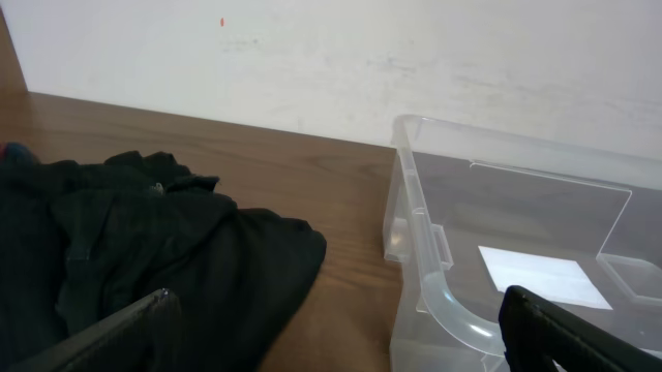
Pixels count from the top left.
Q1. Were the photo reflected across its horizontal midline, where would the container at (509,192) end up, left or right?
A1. right

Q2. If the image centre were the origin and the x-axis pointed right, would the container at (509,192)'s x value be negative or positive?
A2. positive

